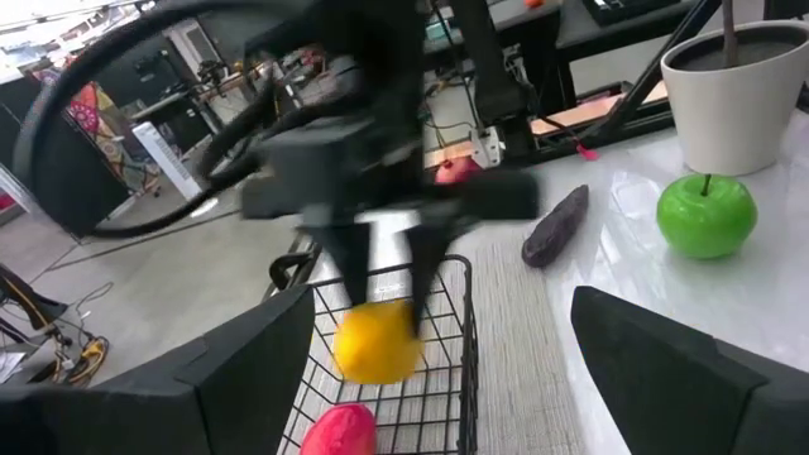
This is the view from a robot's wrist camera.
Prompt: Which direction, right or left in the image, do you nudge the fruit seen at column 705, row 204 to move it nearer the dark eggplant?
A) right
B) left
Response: B) left

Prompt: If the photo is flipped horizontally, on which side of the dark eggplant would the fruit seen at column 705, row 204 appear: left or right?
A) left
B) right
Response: A) left

